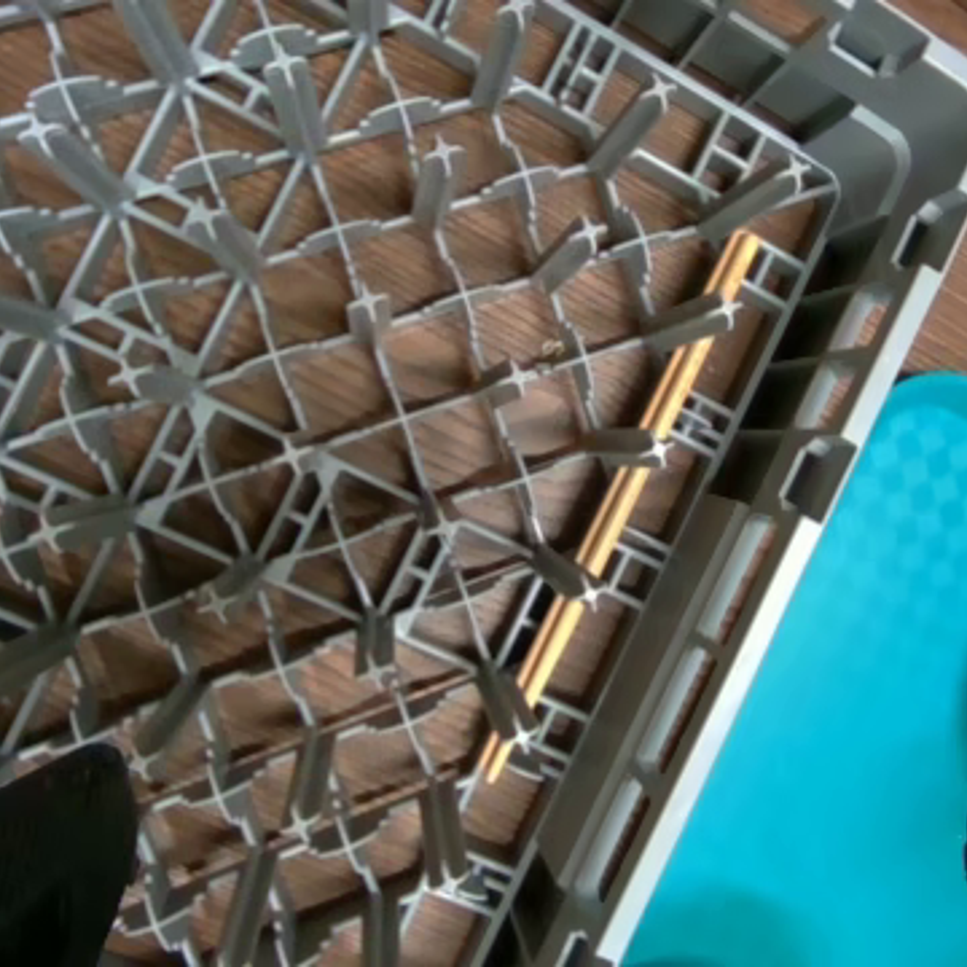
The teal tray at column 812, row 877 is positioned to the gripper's right.
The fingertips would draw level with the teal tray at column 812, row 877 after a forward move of 21.8 cm.
